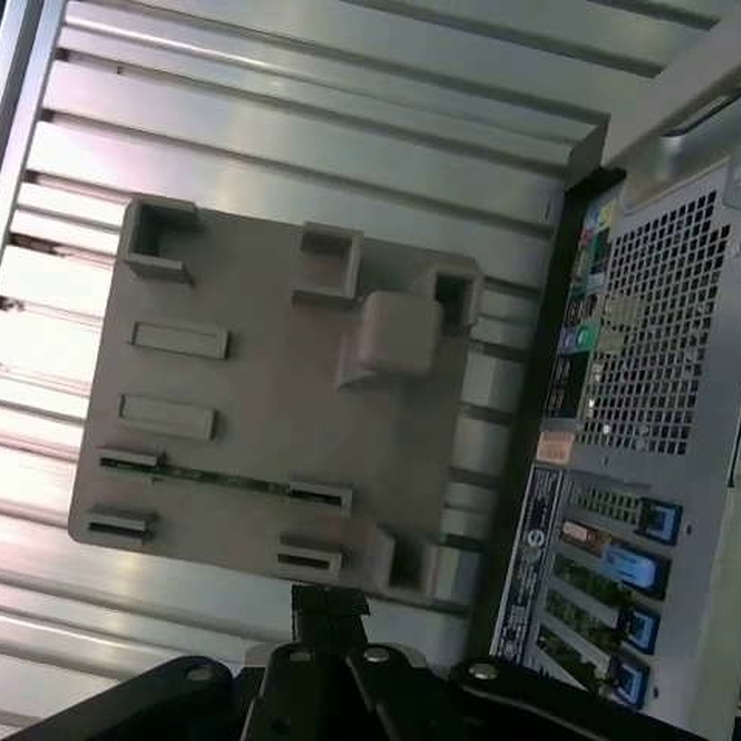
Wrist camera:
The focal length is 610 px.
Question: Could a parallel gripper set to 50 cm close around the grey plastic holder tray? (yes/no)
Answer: yes

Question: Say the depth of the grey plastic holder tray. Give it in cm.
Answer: Close to 36 cm.

